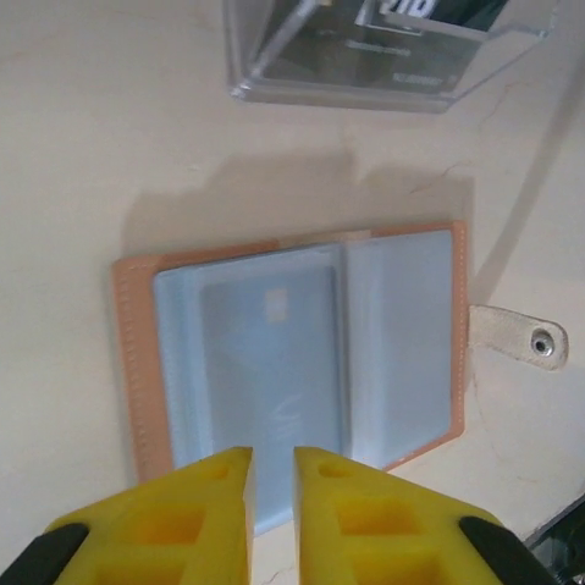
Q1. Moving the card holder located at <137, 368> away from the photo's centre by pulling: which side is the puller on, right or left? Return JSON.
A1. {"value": "left"}

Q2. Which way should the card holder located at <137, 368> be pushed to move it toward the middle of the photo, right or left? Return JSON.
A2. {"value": "right"}

